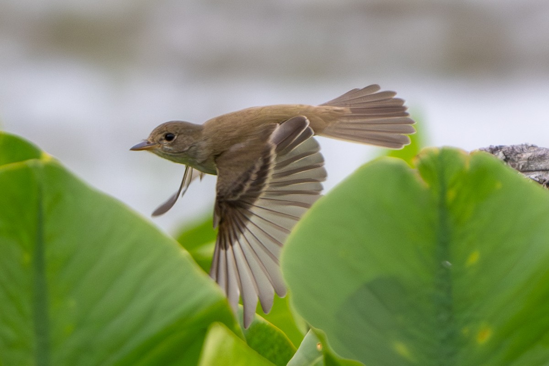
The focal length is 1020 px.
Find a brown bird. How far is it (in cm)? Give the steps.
Position in the image: (269, 177)
Edge pixels: (210, 271), (377, 85)
Size in the image = sqrt((377 - 210)**2 + (271 - 85)**2) = 250 px
Physical size ~ 11.2 cm
Depth = focal length * physical size / size in the image = 1020 * 11.2 / 250 = 45.7 cm
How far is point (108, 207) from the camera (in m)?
0.238
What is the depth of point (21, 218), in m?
0.237
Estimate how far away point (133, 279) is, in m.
0.239
